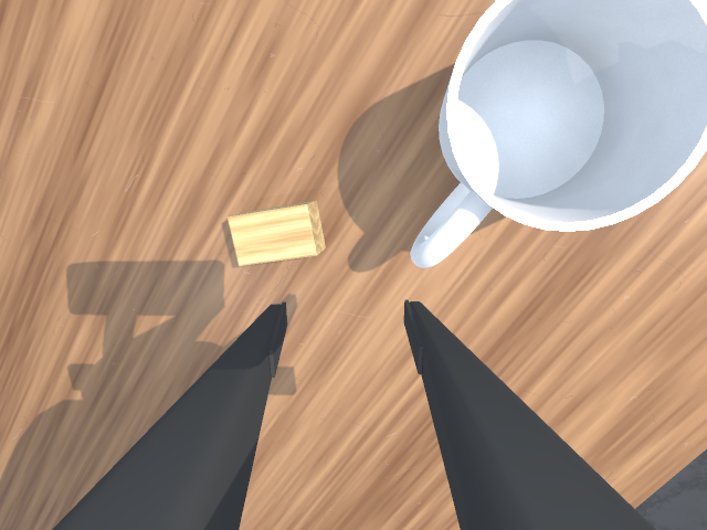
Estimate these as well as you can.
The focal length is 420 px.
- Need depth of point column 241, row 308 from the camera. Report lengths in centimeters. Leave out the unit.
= 24.6
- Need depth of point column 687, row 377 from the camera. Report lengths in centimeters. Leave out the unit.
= 21.4
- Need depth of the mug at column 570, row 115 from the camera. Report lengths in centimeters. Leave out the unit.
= 18.9
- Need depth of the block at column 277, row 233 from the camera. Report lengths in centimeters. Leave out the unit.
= 20.9
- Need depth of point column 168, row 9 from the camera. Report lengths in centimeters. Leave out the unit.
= 21.1
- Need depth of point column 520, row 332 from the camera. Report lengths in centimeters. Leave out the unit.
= 22.2
